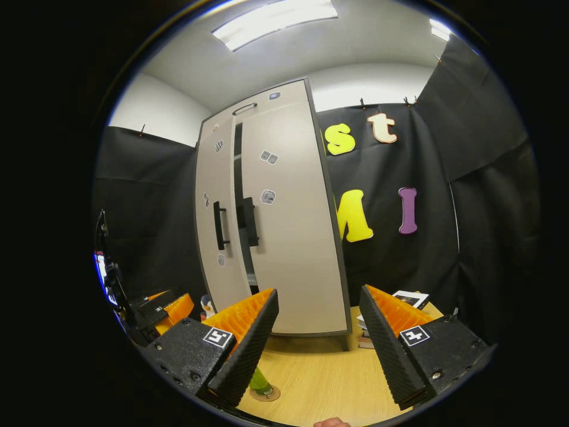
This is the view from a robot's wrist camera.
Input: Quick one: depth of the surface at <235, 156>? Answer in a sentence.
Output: The depth at the surface at <235, 156> is 0.550 metres.
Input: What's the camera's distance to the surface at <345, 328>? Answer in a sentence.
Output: Looking through the camera, the surface at <345, 328> is about 0.376 metres away.
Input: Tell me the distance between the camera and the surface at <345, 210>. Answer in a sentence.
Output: The depth of the surface at <345, 210> is 0.923 metres.
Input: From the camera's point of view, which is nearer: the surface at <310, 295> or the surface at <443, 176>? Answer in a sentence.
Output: Of the surface at <310, 295> and the surface at <443, 176>, the shallower in depth is the surface at <310, 295>.
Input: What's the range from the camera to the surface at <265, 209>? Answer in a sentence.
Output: The surface at <265, 209> is at a depth of 0.484 metres.
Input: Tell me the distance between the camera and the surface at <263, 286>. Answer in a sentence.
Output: From the look of it, the surface at <263, 286> is 0.466 metres from the camera.
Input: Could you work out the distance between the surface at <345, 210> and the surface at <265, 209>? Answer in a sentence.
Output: The actual distance between the surface at <345, 210> and the surface at <265, 209> is close to 0.578 metres.
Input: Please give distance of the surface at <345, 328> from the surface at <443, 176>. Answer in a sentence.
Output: The vector from the surface at <345, 328> to the surface at <443, 176> has a length of 1.077 metres.
